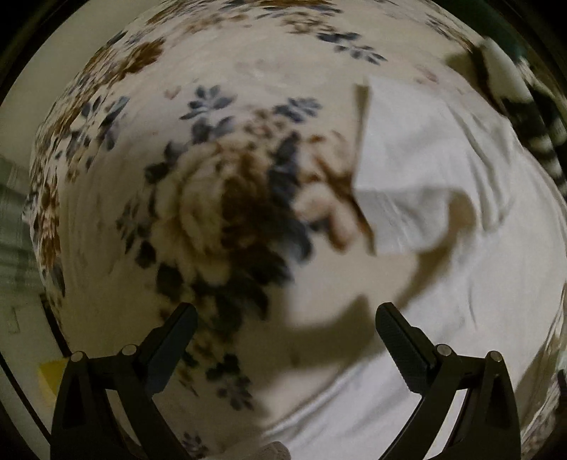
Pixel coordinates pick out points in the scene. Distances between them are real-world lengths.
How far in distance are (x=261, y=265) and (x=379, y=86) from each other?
7.83 inches

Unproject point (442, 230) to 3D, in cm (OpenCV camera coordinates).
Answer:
(11.9, -0.5, 12.7)

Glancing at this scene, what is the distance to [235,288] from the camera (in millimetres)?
137

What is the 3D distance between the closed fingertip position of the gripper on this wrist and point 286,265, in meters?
0.018

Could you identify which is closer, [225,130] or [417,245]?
[417,245]

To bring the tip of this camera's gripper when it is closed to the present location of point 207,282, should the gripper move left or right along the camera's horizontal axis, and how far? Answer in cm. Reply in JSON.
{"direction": "left", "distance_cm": 5.0}

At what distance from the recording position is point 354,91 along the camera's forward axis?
16.2 centimetres

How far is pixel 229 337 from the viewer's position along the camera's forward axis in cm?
13.2

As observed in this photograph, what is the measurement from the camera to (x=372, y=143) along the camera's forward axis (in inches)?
5.72

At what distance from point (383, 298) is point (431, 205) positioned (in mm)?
78

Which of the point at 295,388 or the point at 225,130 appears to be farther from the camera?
the point at 225,130

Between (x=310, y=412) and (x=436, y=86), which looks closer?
(x=310, y=412)

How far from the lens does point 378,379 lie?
0.377ft

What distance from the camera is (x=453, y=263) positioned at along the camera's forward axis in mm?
120

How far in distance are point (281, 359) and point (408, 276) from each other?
4.03 inches

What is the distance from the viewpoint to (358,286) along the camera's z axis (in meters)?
0.130

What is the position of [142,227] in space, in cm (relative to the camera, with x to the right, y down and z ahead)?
(-11.6, -0.8, 15.4)

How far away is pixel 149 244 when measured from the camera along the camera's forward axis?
0.151 m

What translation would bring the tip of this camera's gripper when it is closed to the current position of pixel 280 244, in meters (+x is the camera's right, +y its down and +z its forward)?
(0.000, -0.030, 0.009)

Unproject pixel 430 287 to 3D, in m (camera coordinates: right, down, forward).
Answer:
(0.104, 0.035, 0.123)

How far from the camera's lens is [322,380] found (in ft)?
0.397

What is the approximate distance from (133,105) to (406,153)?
31.7 cm

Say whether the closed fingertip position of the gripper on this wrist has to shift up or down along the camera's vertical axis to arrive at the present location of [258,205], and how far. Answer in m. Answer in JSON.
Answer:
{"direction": "up", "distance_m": 0.056}

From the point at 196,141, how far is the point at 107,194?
0.374ft

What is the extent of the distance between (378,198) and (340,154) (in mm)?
44
